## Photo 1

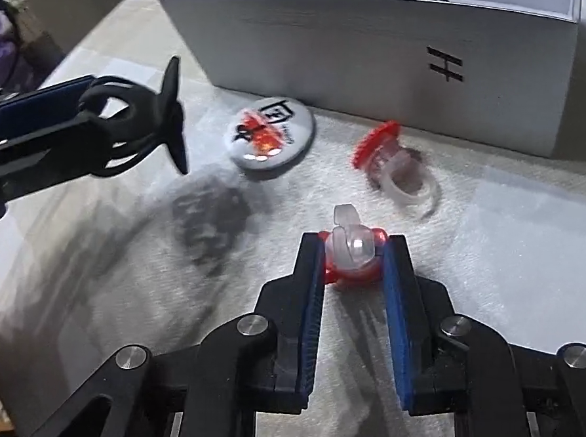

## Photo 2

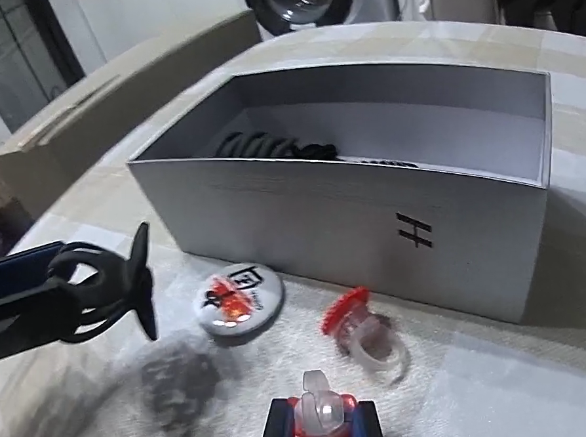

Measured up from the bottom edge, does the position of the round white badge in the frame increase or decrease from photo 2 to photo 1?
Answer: Increase
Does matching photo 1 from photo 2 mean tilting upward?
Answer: No
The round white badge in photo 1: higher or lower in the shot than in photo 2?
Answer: Higher
